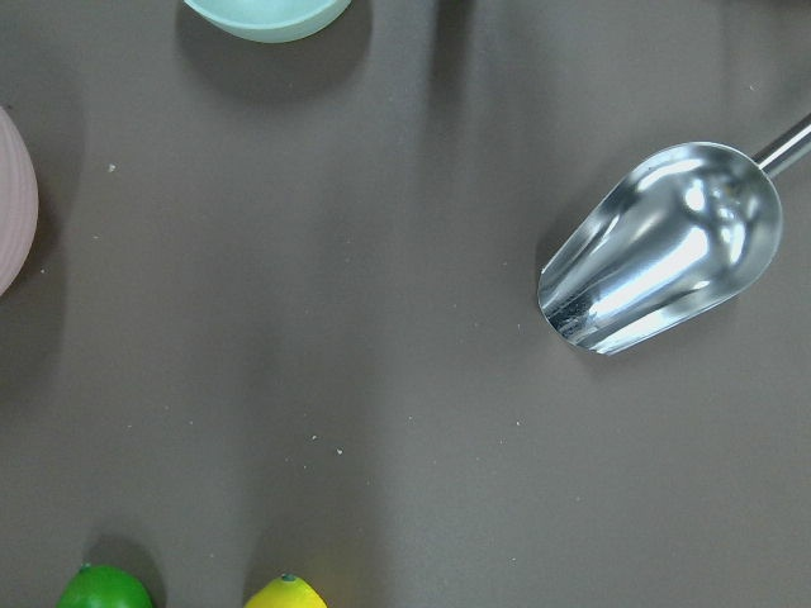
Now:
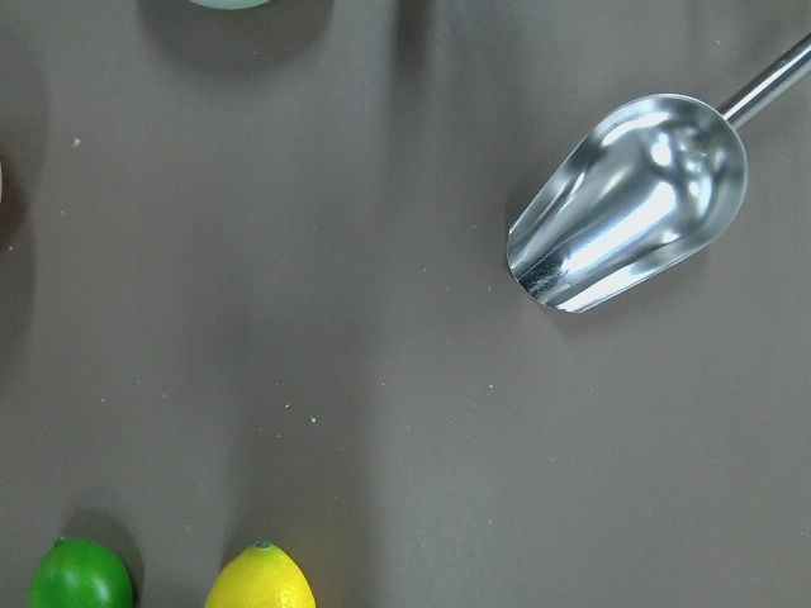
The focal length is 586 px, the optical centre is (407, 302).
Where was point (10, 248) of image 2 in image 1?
[42, 272]
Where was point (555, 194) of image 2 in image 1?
[589, 235]
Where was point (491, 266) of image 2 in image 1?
[521, 305]
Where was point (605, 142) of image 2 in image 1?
[639, 186]
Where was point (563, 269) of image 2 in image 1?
[591, 311]
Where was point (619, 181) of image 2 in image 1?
[651, 225]
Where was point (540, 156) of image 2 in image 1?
[572, 196]
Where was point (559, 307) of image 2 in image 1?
[589, 347]
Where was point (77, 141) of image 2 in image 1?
[112, 166]
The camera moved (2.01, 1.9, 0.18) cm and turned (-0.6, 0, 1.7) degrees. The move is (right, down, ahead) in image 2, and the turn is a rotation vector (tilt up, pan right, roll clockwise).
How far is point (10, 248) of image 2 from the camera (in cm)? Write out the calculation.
Match in image 1: (42, 272)
Lens distortion: small
With the camera's turn undone = (42, 272) rotated by (0.6, 0, -1.7) degrees = (41, 277)
Disparity in x = 41 - 10 = 31 px
Pixels from centre = 41 - 407 = -366 px
Depth = (focal length × move right - pixels from centre × move ahead) / disparity = (586 × 2.01 - (-366) × 0.18) / 31 = (1177.86 - (-65.88)) / 31 = 1243.74 / 31 = 40.1 cm
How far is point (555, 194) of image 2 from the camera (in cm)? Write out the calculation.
Match in image 1: (589, 235)
Lens distortion: small
With the camera's turn undone = (589, 235) rotated by (0.6, 0, -1.7) degrees = (587, 223)
Disparity in x = 587 - 555 = 32 px
Pixels from centre = 587 - 407 = 180 px
Depth = (focal length × move right - pixels from centre × move ahead) / disparity = (586 × 2.01 - 180 × 0.18) / 32 = (1177.86 - 32.4) / 32 = 1145.46 / 32 = 35.8 cm
